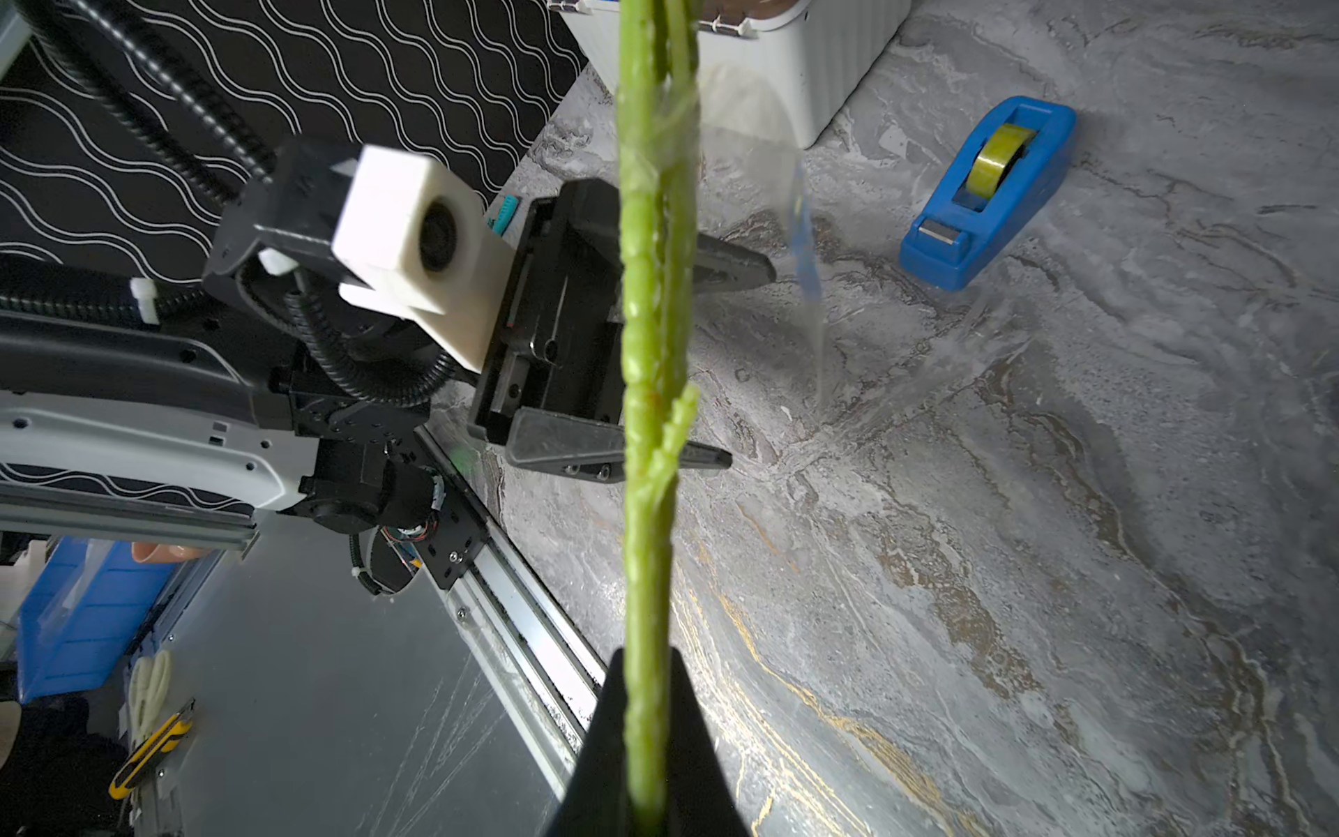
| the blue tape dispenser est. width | 6.6 centimetres |
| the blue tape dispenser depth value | 31.8 centimetres |
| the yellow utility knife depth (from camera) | 59.2 centimetres |
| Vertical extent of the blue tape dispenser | 5.8 centimetres |
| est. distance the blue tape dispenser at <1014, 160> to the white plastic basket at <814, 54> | 16.8 centimetres |
